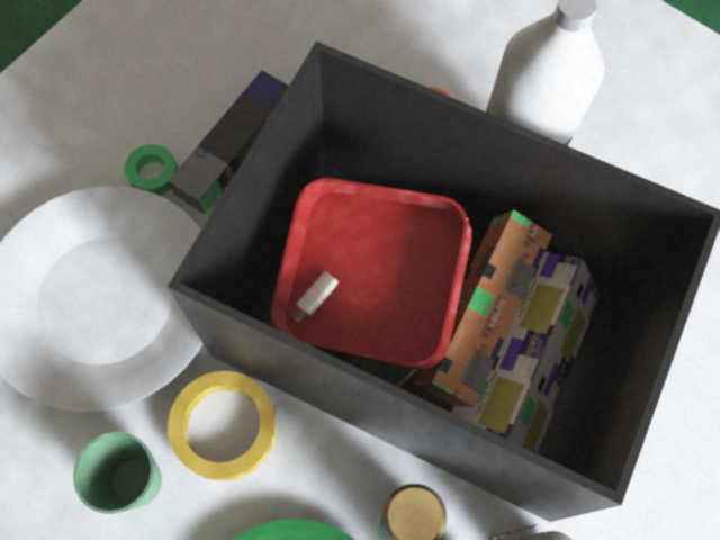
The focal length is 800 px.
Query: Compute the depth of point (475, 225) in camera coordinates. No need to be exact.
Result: 88 centimetres.
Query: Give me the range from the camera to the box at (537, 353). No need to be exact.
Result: 74 centimetres.
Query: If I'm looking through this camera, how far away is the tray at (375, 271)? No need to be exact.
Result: 74 centimetres.
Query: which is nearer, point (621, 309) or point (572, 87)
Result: Point (572, 87).
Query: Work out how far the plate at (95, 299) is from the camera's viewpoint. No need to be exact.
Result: 85 centimetres.
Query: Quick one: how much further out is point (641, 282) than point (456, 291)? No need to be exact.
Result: 12 centimetres.
